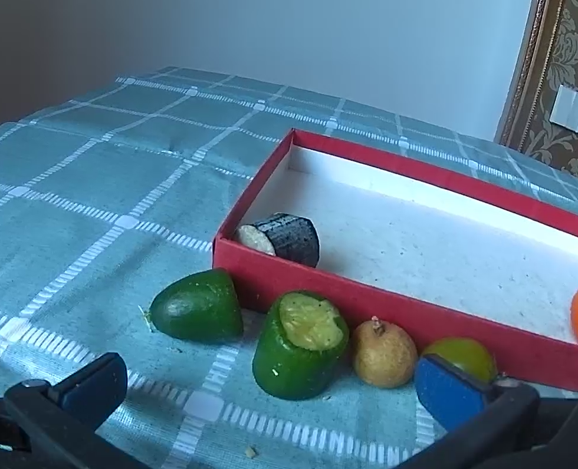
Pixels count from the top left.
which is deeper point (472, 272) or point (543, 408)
point (472, 272)
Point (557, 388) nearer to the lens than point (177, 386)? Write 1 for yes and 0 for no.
0
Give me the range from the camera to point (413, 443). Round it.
About 16cm.
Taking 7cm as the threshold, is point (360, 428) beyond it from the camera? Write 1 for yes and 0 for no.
1
